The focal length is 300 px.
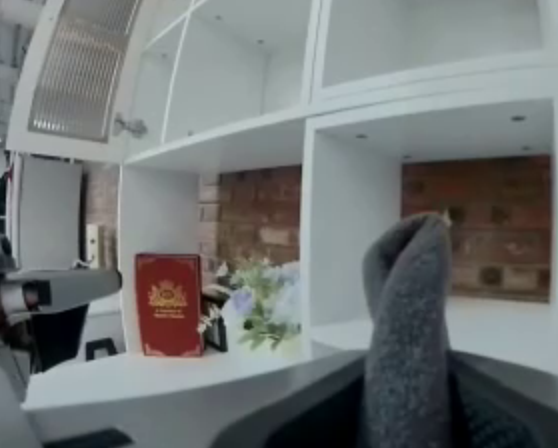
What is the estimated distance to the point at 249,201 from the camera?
0.946 meters

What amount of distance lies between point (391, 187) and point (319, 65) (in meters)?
0.232

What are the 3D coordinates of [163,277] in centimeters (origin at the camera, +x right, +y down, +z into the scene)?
(-31.5, 14.0, 86.7)

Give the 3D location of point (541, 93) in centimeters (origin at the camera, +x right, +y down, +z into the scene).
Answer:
(19.5, -10.5, 15.9)

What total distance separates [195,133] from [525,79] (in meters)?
0.648

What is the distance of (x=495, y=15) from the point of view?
36.6cm

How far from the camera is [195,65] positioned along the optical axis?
2.204ft

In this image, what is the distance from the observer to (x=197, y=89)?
0.681m

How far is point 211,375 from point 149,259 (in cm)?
33.5

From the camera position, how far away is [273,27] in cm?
66.4

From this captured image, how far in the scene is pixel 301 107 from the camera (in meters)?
0.361

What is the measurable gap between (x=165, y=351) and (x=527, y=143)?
969 mm

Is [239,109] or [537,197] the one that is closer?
[537,197]

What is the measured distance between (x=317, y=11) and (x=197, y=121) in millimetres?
406

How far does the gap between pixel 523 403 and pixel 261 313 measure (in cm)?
46.8

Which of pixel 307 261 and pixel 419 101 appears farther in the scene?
pixel 307 261

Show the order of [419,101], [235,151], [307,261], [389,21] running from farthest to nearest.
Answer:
1. [235,151]
2. [389,21]
3. [307,261]
4. [419,101]

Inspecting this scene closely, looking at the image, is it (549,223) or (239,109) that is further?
(239,109)

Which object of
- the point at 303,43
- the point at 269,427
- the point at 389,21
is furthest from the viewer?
the point at 303,43

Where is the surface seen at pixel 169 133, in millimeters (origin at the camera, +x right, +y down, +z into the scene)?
(-235, -180, 650)

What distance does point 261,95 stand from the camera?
0.801 m

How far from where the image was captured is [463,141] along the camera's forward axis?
31.0 centimetres

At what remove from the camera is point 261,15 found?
2.043ft
